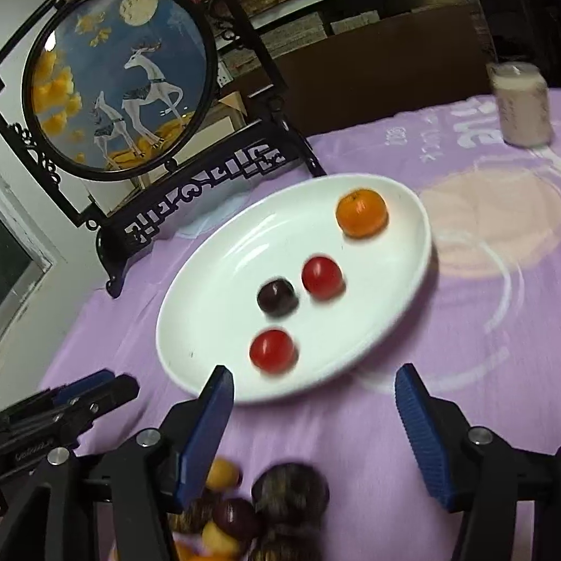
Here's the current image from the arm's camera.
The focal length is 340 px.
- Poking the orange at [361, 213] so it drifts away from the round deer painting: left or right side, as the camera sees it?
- left
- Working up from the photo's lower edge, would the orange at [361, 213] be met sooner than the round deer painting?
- yes
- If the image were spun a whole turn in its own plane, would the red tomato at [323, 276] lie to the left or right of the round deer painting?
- right
